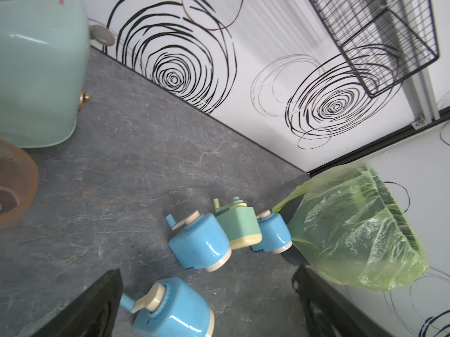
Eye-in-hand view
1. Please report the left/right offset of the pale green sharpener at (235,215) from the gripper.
Right 49 mm.
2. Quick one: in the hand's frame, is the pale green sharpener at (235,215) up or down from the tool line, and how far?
Down 136 mm.
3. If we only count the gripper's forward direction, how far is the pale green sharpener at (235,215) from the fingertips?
209 mm.
